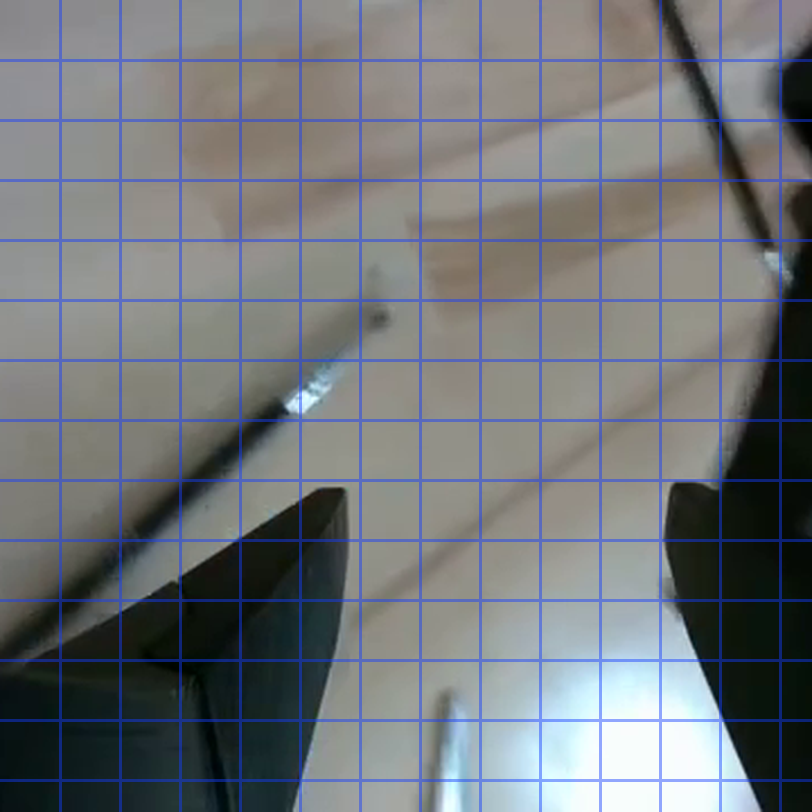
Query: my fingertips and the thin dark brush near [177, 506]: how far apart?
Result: 0.094 m
